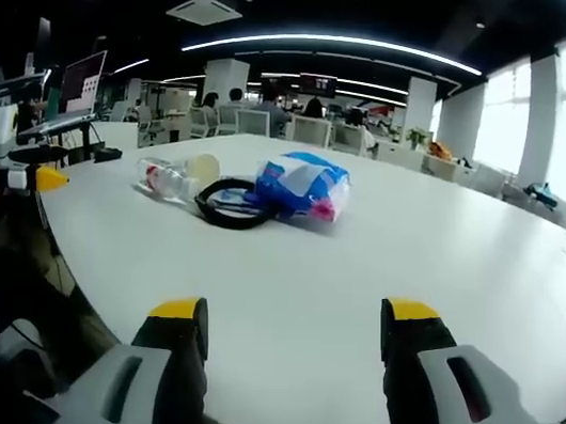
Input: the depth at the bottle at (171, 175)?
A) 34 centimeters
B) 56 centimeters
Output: A
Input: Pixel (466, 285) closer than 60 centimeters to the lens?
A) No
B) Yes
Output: B
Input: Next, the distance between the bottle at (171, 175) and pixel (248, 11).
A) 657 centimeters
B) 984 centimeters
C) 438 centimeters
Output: C
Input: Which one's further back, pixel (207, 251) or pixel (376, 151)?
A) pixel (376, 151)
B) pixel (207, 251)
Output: A
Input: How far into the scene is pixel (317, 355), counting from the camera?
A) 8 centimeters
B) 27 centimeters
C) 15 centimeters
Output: C
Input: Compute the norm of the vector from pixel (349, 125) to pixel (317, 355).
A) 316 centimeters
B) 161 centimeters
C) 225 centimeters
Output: A
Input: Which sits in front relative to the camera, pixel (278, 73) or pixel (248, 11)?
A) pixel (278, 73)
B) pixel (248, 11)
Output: B
